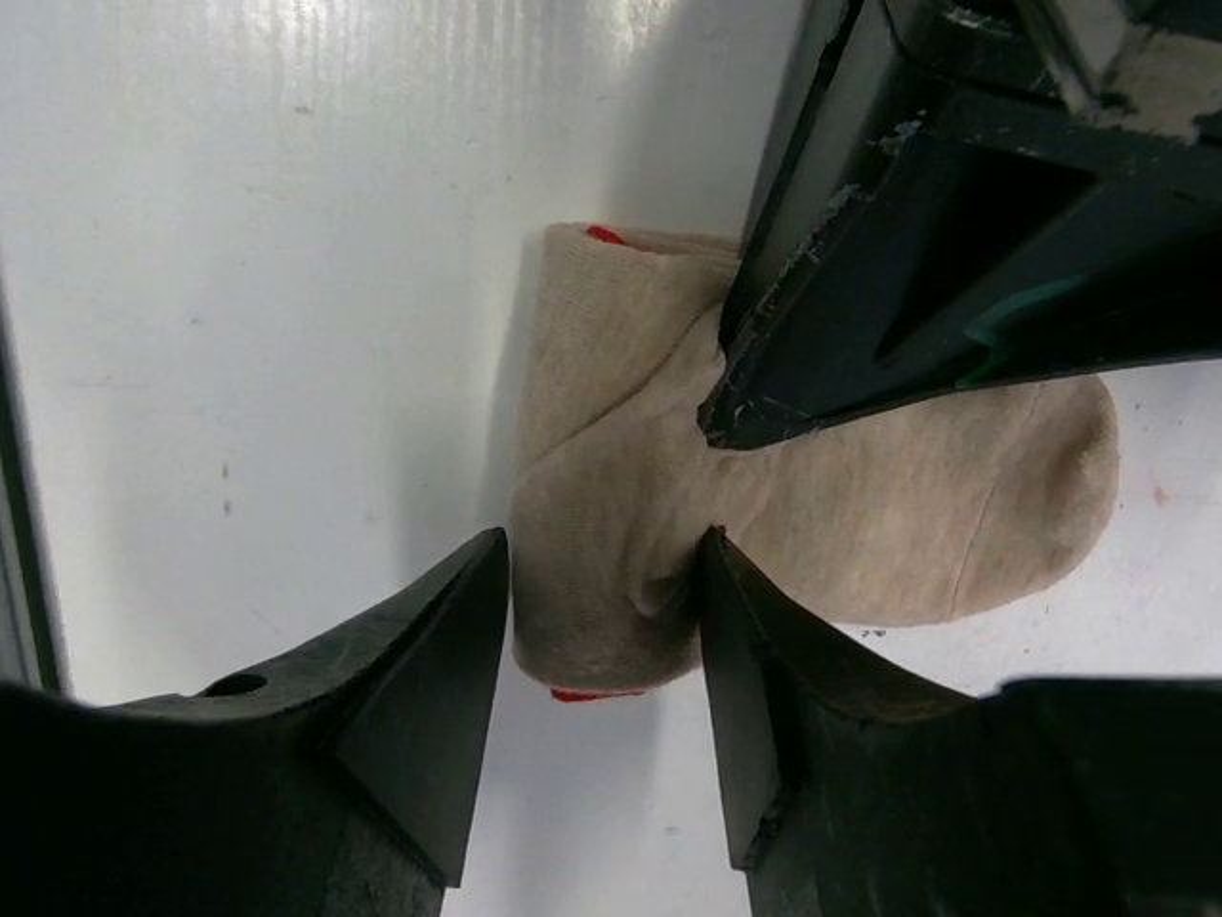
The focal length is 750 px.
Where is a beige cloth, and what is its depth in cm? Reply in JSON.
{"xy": [944, 507], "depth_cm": 16.1}
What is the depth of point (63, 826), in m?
0.039
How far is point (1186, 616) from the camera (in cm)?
20.1
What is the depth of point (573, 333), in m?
0.136
